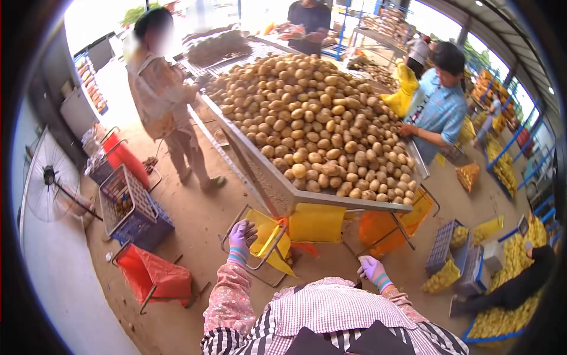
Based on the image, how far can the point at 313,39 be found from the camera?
1.30 meters

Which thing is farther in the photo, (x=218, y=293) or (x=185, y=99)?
(x=185, y=99)

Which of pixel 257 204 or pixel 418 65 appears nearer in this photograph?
pixel 257 204

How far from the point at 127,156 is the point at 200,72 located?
3.087ft

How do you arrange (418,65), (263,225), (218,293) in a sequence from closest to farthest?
(218,293)
(263,225)
(418,65)

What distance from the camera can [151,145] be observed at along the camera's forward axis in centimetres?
173.4

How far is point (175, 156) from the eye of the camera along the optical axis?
1260 mm

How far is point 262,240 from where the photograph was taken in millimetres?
750

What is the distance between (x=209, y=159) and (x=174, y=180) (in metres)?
0.44

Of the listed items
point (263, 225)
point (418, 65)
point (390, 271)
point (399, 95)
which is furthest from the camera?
point (418, 65)

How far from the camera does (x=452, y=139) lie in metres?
0.71

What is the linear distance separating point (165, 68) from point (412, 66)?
3.81 m

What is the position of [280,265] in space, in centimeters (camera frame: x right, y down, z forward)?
(-5.1, 42.5, 82.6)

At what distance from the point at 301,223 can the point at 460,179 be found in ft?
8.69

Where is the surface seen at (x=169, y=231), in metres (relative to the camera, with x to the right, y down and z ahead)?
(-1.000, 0.435, 1.227)

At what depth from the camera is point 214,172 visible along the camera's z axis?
160.9 cm

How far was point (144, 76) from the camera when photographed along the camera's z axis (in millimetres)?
570

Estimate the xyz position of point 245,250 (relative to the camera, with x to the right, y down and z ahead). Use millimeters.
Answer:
(-139, 221, 518)

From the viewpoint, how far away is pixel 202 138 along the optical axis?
1912mm

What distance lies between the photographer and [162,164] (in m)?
1.60

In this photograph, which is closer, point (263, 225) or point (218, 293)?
point (218, 293)

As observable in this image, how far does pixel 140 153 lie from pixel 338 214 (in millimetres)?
2266

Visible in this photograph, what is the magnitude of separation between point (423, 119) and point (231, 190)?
1577 mm
